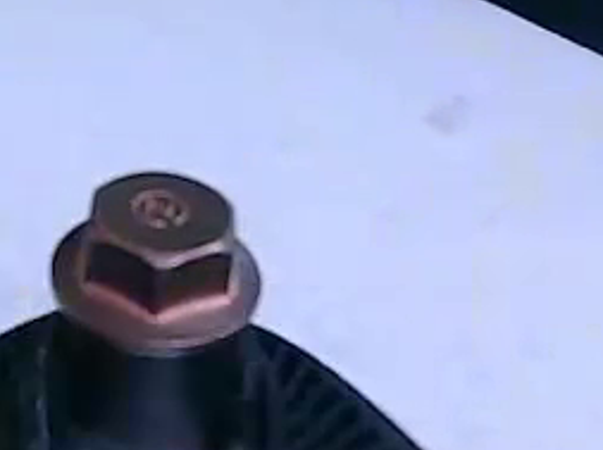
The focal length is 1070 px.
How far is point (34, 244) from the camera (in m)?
0.300
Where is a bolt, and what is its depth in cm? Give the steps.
Location: (158, 277)
Opposite edges: (53, 263), (253, 263)
Span in pixels = 253 - 53 = 200 px
Physical span ~ 2.2 cm
Depth = focal length * physical span / span in pixels = 1070 * 2.2 / 200 = 11.8 cm
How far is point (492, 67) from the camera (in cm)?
43.2
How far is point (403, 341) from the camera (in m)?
0.296
